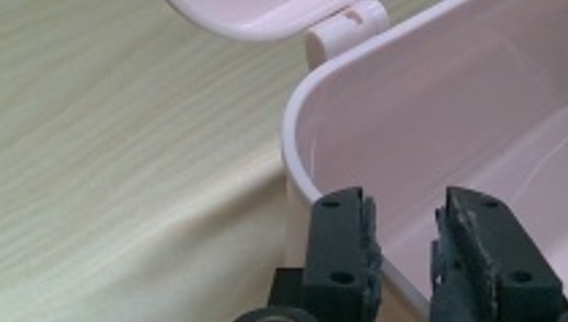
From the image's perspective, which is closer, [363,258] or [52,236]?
[363,258]

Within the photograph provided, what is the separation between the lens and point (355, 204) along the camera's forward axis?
0.311ft

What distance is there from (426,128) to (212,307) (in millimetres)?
108

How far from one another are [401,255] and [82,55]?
18.4 cm

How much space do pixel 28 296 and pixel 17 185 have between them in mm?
52

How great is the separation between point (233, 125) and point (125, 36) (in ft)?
0.258

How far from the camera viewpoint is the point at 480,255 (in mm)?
83

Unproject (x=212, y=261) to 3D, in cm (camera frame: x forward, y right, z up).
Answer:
(24.2, -2.8, -4.1)

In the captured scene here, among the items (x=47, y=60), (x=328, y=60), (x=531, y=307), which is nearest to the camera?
(x=531, y=307)

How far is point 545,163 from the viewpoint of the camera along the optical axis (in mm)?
276

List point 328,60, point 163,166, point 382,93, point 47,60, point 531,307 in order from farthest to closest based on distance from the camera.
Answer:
point 47,60 > point 163,166 > point 382,93 > point 328,60 > point 531,307

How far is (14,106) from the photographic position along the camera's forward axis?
285mm

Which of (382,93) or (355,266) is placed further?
(382,93)

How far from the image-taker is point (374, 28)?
126mm

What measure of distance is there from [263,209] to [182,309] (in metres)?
0.055

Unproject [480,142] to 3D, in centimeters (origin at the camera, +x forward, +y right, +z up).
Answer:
(24.8, 8.5, 0.8)

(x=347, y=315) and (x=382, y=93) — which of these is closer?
(x=347, y=315)

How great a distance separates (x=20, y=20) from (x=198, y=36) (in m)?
0.088

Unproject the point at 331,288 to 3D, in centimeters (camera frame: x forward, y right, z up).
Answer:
(7.6, 0.6, -1.7)

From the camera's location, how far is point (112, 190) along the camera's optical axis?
261 millimetres

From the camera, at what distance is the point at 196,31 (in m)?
0.319

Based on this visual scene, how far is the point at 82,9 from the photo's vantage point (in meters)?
0.324

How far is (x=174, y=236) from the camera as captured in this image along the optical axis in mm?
249
